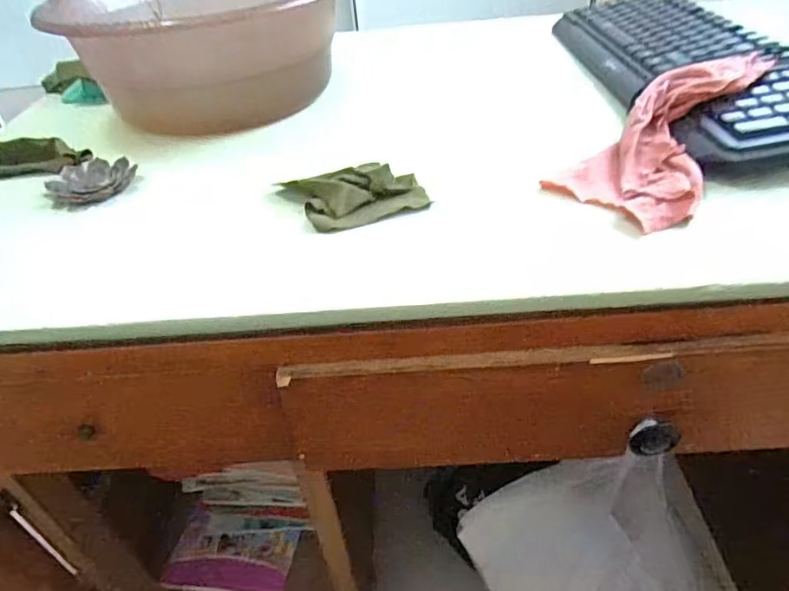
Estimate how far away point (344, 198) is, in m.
0.405
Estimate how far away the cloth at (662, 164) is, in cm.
42.5
